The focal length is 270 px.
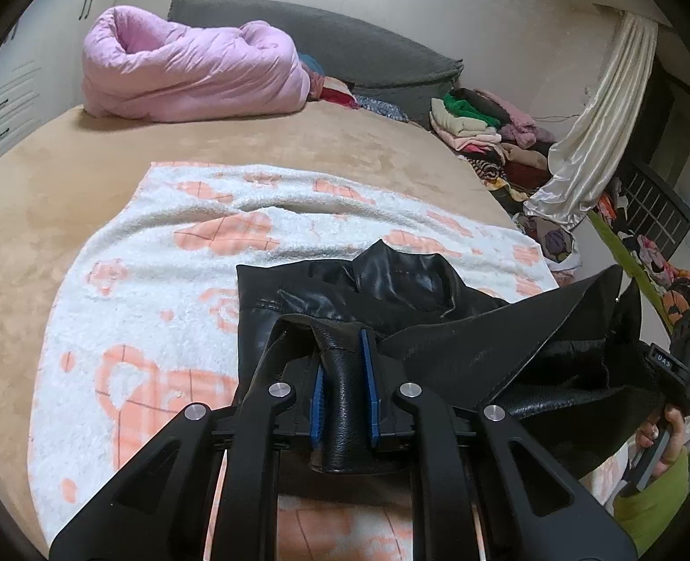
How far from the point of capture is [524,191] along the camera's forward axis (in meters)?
1.55

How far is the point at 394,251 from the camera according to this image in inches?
17.54

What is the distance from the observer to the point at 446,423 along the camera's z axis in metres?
0.06

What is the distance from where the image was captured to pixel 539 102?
1600 mm

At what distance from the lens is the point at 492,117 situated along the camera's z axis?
134.6 centimetres

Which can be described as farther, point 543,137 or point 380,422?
point 543,137

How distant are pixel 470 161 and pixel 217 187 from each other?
60.01 inches

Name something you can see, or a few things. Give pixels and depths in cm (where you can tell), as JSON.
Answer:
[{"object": "tan bed", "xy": [77, 176]}, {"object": "rolled pink quilt", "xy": [188, 69], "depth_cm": 48.8}, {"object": "black leather jacket", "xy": [388, 287], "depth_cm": 35.5}, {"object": "green sleeve", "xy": [660, 504]}, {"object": "grey headboard cushion", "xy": [344, 38], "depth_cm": 129.0}, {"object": "cream curtain", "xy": [597, 136]}]

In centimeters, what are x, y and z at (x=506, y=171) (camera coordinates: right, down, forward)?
(106.1, -70.3, 146.9)

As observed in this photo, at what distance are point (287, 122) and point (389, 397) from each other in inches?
38.05

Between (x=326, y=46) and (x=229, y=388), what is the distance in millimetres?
1957

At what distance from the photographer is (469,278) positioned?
48.4 centimetres

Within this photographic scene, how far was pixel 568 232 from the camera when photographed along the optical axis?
1.37 metres

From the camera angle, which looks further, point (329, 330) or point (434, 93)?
point (434, 93)

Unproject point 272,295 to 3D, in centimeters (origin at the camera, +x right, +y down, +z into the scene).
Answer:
(-7.2, 1.5, 26.6)

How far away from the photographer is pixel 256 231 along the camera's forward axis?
368 mm

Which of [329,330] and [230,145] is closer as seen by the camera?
[329,330]

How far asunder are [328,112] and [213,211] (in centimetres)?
101.4
